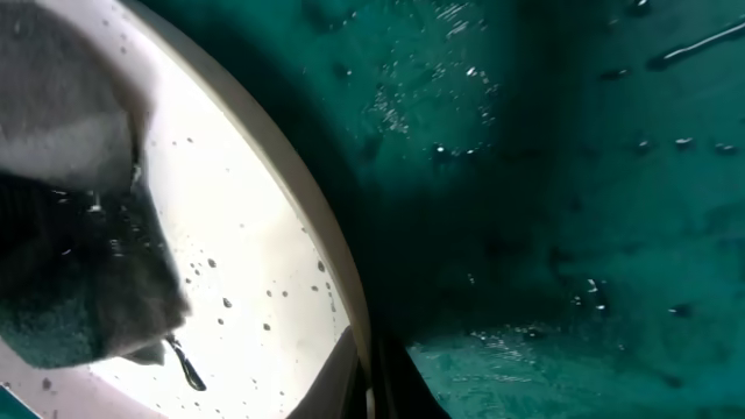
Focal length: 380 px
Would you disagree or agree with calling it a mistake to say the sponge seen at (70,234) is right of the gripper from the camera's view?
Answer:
agree
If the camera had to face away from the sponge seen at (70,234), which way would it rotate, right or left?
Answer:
right
